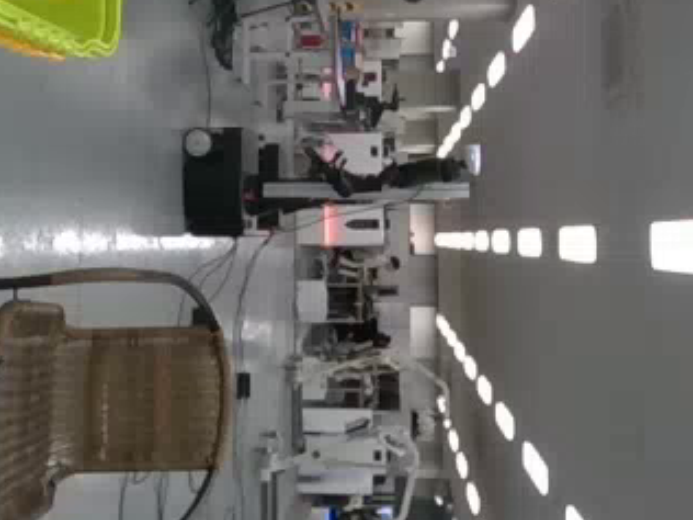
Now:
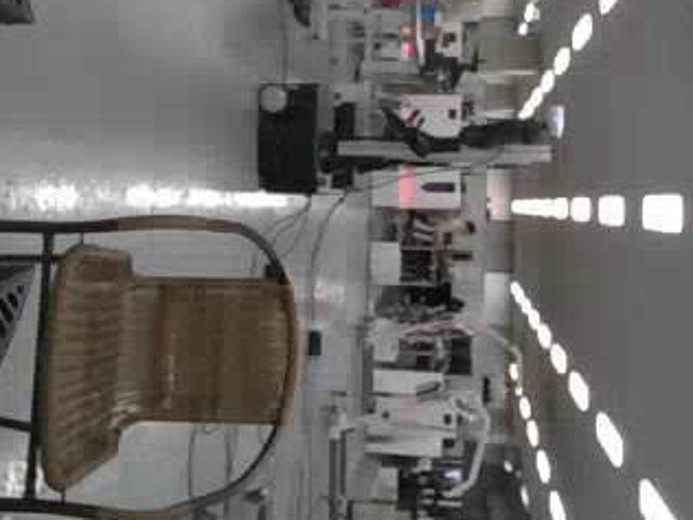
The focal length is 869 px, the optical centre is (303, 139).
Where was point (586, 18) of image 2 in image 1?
[500, 56]
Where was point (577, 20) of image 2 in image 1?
[492, 58]
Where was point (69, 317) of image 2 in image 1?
[3, 372]
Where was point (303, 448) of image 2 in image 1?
[235, 492]
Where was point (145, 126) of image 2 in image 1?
[72, 175]
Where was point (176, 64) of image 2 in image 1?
[101, 112]
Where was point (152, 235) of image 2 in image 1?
[84, 288]
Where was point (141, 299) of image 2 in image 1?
[74, 351]
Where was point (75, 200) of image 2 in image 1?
[6, 251]
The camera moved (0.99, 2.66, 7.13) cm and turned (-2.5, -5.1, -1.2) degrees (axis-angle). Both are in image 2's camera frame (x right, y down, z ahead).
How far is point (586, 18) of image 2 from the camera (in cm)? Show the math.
Match in image 1: (500, 56)
Lens distortion: small
Without the rotation = (500, 56) rotated by (2.5, 5.1, 1.2) degrees = (587, 20)
Parallax in y = 20 − 18 = 2 px, too small to triangulate
Depth by eye ≈ 817.4 cm
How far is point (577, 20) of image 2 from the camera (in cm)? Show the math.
Match in image 1: (492, 58)
Lens distortion: small
Without the rotation = (492, 58) rotated by (2.5, 5.1, 1.2) degrees = (578, 22)
Parallax in y = 22 − 20 = 2 px, too small to triangulate
Depth by eye ≈ 821.7 cm
